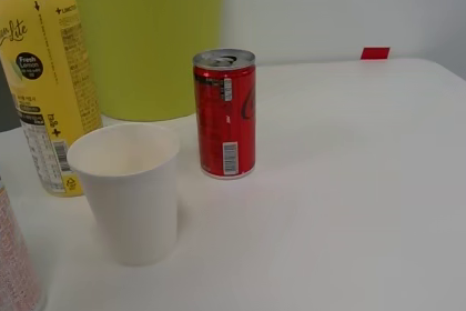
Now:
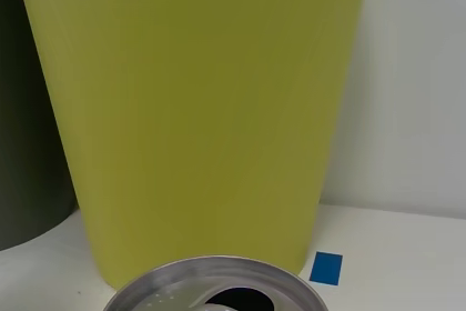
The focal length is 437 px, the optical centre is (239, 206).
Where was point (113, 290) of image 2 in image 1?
[123, 121]
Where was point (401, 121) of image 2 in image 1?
[248, 11]
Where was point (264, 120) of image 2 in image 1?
[194, 11]
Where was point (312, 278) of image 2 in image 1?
hidden
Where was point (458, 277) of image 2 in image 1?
[291, 86]
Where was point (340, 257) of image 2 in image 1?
hidden
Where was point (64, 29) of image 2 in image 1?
out of view
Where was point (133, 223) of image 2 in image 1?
[136, 75]
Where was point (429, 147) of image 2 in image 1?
[265, 24]
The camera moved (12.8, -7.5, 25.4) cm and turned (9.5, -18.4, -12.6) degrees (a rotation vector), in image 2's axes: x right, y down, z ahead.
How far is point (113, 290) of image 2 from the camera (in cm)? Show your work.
Same point in image 1: (123, 121)
Lens distortion: small
With the camera's turn undone = (123, 121) rotated by (-9.5, 18.4, 12.6) degrees = (278, 189)
Parallax in x = 278 - 113 = 165 px
Pixels from centre = 278 - 239 = 39 px
Depth = (focal length · move right - pixels from centre · move ahead) / parallax = (437 · 12.8 - 39 · 25.4) / 165 = (5593.6 - 990.6) / 165 = 4603 / 165 = 27.9 cm
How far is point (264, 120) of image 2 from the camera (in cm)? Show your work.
Same point in image 1: (194, 11)
Lens distortion: small
With the camera's turn undone = (194, 11) rotated by (-9.5, 18.4, 12.6) degrees = (369, 98)
Parallax in x = 369 - 264 = 105 px
Pixels from centre = 369 - 239 = 130 px
Depth = (focal length · move right - pixels from centre · move ahead) / parallax = (437 · 12.8 - 130 · 25.4) / 105 = (5593.6 - 3302) / 105 = 2291.6 / 105 = 21.8 cm
